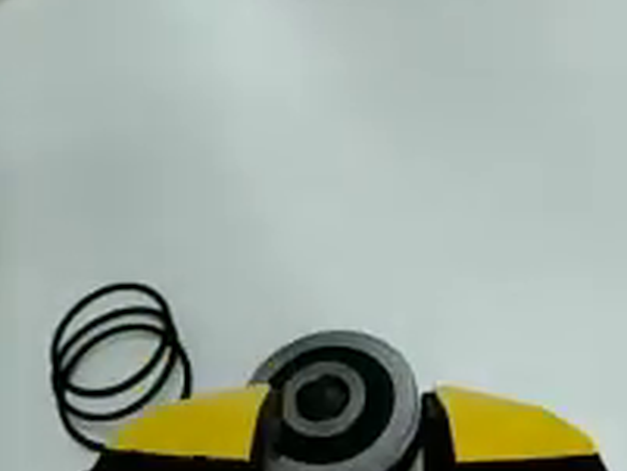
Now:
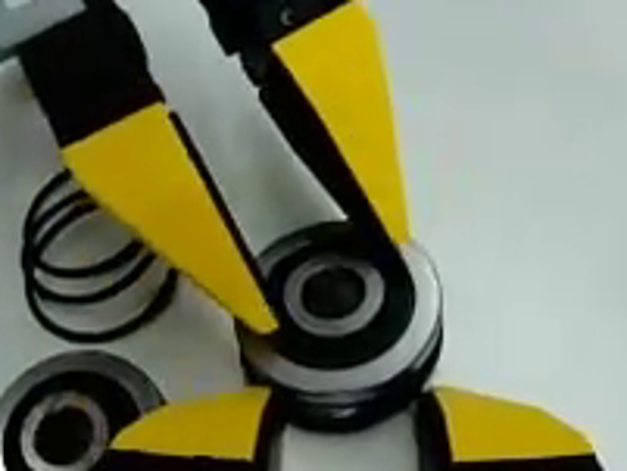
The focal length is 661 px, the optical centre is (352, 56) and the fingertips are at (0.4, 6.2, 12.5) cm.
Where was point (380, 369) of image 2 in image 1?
[369, 450]
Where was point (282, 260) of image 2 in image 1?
[277, 371]
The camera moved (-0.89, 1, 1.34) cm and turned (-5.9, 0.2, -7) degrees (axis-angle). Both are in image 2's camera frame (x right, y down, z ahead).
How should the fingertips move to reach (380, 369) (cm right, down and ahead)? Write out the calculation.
Same point in image 1: (369, 450)
Lens distortion: too large to triangulate
Depth by eye ≈ 11.3 cm
Right of the camera ≈ 0.5 cm
Down from the camera ≈ 5.8 cm
Offset = (right, down, depth) - fingertips = (0.5, 5.8, 11.3) - (0.4, 6.2, 12.5) = (0.1, -0.4, -1.2) cm
Would closing now pinch that exact spot? yes
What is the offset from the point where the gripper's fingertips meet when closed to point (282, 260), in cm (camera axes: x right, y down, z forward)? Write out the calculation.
Same point in image 1: (277, 371)
Lens distortion: too large to triangulate
Depth by eye ≈ 13.1 cm
Right of the camera ≈ -1.4 cm
Down from the camera ≈ 4.2 cm
Offset = (right, down, depth) - fingertips = (-1.4, 4.2, 13.1) - (0.4, 6.2, 12.5) = (-1.8, -2.0, 0.6) cm
Would closing now pinch that exact spot? no
